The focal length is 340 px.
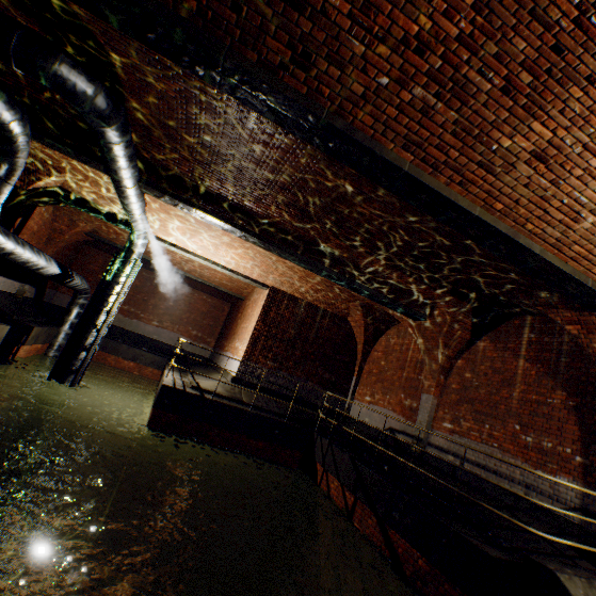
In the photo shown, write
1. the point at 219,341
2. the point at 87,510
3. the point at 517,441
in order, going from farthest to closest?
the point at 219,341
the point at 87,510
the point at 517,441

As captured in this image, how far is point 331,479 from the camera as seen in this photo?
31.7 ft

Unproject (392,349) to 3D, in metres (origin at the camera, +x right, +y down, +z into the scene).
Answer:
(3.71, 1.97, 13.21)

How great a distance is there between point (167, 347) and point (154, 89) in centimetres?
1845

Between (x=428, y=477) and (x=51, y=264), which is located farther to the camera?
(x=51, y=264)

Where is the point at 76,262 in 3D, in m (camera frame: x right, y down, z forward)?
(-12.91, -2.10, 20.45)

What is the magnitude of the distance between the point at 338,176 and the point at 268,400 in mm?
9582

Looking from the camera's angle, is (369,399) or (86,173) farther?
(369,399)

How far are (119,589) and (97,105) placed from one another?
10756mm

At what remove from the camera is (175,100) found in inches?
209

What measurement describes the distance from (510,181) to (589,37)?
1.70 m

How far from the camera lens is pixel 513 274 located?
6.38 metres

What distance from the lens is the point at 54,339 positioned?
49.7 feet

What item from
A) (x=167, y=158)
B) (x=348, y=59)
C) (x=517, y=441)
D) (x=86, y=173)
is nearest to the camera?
(x=348, y=59)

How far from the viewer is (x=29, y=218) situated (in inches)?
533

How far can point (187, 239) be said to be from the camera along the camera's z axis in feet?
40.4

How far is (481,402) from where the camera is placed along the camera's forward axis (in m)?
8.80

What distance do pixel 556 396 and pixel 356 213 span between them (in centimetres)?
579

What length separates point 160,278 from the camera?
21.9 meters

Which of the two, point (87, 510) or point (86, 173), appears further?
point (87, 510)

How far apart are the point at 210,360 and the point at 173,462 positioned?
410 inches

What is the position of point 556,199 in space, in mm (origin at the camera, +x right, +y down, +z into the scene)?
(3342, -1271, 4213)

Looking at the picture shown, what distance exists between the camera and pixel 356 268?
8981 mm
